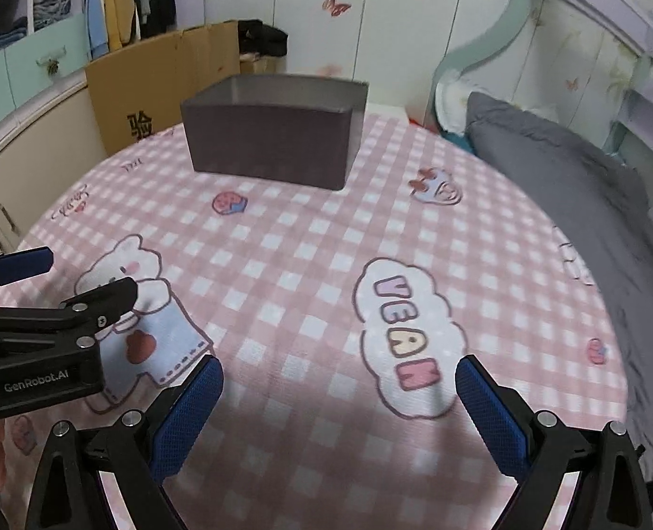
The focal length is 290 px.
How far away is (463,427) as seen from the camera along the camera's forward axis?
0.376 ft

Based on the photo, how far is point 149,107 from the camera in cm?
66.2

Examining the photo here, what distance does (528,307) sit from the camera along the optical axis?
16.2 cm

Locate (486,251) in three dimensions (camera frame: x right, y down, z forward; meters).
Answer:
(0.118, -0.011, 0.193)

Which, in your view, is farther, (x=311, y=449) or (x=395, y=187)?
(x=395, y=187)

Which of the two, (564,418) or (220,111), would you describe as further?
(220,111)

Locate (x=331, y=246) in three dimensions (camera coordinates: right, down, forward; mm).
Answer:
(3, -12, 186)

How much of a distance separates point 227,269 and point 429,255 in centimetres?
12.9

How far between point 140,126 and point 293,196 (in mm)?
841

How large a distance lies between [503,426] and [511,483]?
77mm

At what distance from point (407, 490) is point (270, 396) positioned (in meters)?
0.077

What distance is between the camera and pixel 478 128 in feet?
2.898

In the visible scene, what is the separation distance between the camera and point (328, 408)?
12.2 cm

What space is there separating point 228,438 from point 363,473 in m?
0.061

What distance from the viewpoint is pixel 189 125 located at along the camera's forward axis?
0.670 ft

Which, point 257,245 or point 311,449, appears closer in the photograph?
point 311,449

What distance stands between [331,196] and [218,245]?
3.65 inches

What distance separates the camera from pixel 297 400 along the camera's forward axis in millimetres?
124

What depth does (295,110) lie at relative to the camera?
0.181 m

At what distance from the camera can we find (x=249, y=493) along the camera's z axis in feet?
0.305

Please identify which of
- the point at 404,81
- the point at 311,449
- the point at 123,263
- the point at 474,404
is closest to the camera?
the point at 474,404

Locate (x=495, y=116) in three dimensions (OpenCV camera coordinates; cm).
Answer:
(64.5, -58.7, 89.1)

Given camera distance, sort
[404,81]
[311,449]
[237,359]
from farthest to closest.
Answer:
[404,81] → [237,359] → [311,449]
